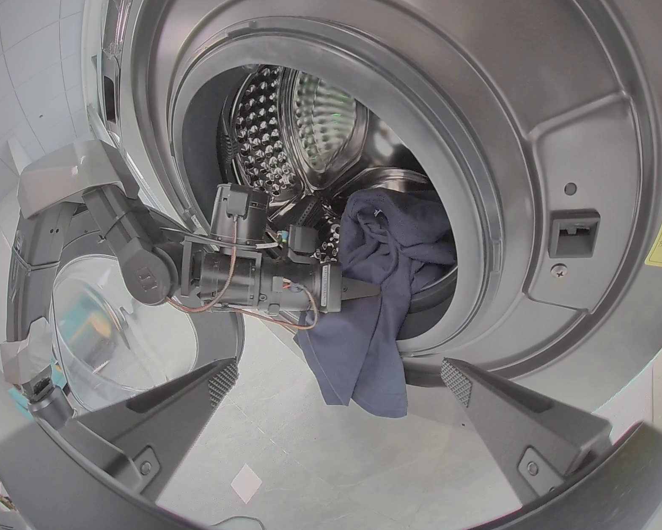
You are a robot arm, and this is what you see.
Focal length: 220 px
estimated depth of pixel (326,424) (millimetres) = 490
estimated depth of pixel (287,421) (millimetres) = 538
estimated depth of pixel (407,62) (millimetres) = 57
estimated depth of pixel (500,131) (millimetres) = 57
